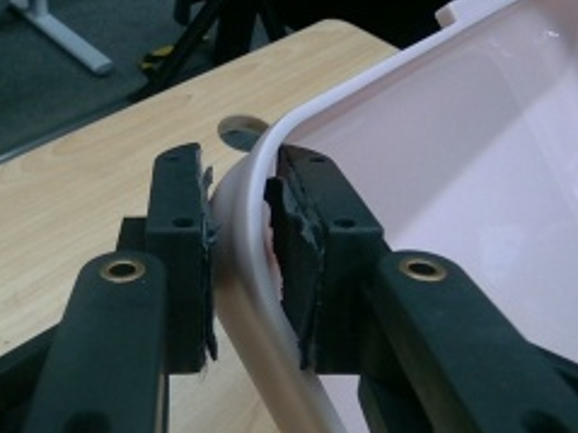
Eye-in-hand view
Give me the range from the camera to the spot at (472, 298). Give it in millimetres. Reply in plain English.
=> Looking through the camera, the spot at (472, 298) is about 74 millimeters away.
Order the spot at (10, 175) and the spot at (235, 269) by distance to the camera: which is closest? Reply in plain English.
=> Of the spot at (10, 175) and the spot at (235, 269), the camera is closer to the spot at (235, 269).
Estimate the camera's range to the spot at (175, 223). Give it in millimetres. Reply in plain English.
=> Looking through the camera, the spot at (175, 223) is about 85 millimeters away.
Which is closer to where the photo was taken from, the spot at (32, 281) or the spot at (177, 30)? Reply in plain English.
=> Of the spot at (32, 281) and the spot at (177, 30), the camera is closer to the spot at (32, 281).
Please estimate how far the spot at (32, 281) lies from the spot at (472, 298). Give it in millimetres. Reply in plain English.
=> The direct distance between the spot at (32, 281) and the spot at (472, 298) works out to 290 millimeters.
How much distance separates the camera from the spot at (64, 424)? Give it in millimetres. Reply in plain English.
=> As far as I can tell, the spot at (64, 424) is 49 millimeters from the camera.
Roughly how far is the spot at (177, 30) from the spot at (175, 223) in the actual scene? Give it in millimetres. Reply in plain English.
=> Taking depth into account, the spot at (177, 30) and the spot at (175, 223) are 1813 millimeters apart.
